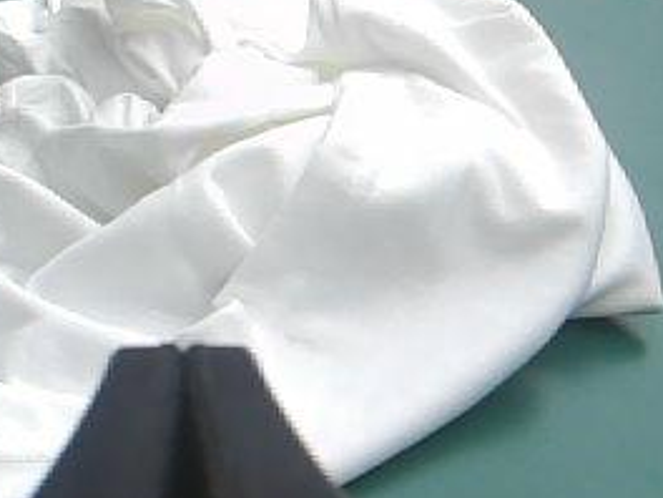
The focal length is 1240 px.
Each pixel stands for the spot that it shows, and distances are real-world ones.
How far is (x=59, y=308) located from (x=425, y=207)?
11.8cm

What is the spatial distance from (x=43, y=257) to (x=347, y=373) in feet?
0.32

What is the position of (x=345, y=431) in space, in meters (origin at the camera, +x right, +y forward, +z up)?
(0.003, 0.349, -0.049)

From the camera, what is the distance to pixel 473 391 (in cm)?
37.8

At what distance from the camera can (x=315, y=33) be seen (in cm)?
47.7

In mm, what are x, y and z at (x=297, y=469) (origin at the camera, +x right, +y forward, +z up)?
(-3, 97, -16)

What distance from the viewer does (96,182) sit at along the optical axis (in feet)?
1.36

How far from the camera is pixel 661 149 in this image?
0.57 m

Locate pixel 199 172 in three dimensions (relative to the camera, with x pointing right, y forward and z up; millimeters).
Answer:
(-41, 385, 23)

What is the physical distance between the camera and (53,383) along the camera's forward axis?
33.5 cm

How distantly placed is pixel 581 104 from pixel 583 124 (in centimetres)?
1.2

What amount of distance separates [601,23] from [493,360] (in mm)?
367

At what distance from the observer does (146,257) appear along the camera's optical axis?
370 mm

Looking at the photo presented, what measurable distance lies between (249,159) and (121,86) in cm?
9.9

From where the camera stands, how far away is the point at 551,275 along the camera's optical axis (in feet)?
1.32

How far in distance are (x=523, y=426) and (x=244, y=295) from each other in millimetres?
90

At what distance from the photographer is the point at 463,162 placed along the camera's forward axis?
1.320ft

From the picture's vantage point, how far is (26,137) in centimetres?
43.1
